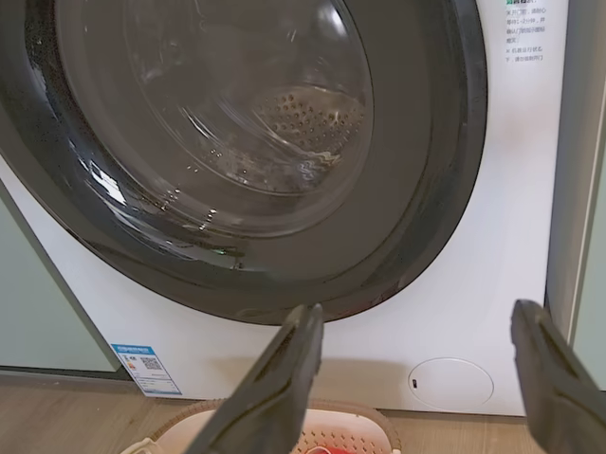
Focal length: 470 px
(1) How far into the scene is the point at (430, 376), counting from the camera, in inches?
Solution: It's about 23.3 inches away.
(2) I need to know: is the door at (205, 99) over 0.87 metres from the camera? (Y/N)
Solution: N
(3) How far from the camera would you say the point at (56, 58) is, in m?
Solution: The depth is 0.499 metres.
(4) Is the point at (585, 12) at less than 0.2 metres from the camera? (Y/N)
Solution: N
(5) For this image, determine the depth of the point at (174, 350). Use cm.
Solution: Around 71.3 centimetres.
